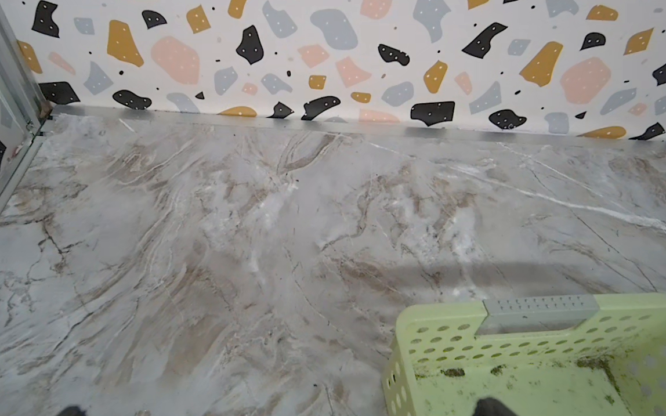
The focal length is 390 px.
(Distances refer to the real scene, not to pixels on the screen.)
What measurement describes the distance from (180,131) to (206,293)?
20.8 cm

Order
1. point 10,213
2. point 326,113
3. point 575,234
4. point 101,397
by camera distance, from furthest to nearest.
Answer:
point 326,113
point 575,234
point 10,213
point 101,397

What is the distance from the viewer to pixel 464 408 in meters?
0.32

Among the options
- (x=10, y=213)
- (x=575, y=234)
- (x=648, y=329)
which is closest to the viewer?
(x=648, y=329)

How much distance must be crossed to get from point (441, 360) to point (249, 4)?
36.7cm

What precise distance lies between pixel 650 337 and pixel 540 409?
3.64 inches

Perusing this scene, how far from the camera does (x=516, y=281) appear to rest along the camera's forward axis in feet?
1.30

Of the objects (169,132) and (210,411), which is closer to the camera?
(210,411)

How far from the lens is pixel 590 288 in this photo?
0.41 meters

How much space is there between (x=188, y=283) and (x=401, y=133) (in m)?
0.31

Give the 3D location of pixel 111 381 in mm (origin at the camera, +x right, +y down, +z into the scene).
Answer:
(-172, 126, 284)

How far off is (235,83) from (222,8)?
8.8 centimetres

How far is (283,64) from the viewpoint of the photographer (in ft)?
1.51

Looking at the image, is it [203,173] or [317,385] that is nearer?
[317,385]

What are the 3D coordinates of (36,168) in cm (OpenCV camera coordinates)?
(-32.8, -4.1, 38.8)

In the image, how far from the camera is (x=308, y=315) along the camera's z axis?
0.34 meters

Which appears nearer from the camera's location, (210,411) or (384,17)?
(210,411)

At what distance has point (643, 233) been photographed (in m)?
0.46

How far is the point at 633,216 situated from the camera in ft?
1.54

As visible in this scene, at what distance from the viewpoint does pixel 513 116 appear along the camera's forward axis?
54.8 cm

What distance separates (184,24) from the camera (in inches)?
16.20

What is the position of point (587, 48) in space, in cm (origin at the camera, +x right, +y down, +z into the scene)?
(28.5, -17.2, 48.6)

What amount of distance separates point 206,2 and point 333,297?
316mm
